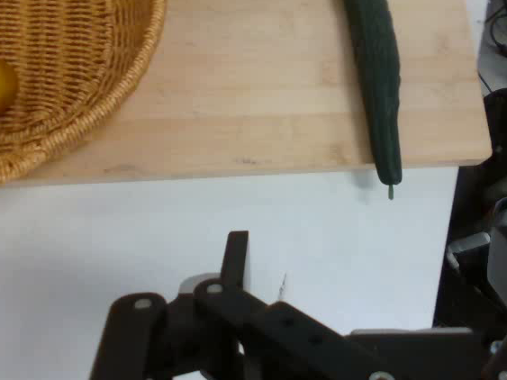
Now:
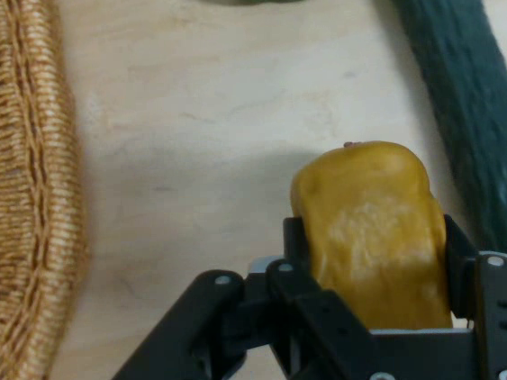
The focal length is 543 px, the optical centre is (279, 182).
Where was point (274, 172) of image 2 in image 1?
[256, 46]
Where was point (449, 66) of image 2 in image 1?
out of view
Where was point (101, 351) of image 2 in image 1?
[142, 124]
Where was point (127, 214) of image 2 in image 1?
[167, 54]
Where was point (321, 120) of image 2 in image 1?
[287, 24]
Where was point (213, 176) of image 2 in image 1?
[221, 42]
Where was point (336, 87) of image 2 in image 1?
[297, 9]
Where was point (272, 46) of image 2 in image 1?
out of view
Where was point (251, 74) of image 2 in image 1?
out of view
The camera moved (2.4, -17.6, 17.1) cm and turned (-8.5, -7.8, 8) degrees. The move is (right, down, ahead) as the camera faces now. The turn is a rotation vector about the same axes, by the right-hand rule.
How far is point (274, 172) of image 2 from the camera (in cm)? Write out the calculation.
Same point in image 1: (256, 46)
Lens distortion: small
Without the rotation = (256, 46) rotated by (8.5, 7.8, -8) degrees = (305, -44)
Disparity in y = -44 - 172 = -216 px
Pixels from centre = -44 - 182 = -226 px
Depth = (focal length * move down - pixels from centre * move ahead) / disparity = (543 * (-17.6) - (-226) * 17.1) / (-216) = (-9556.8 - (-3864.6)) / (-216) = -5692.2 / (-216) = 26.4 cm
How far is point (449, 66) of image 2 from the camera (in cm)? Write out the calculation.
Same point in image 1: out of view, so can't triangulate
Depth ≈ 24.3 cm
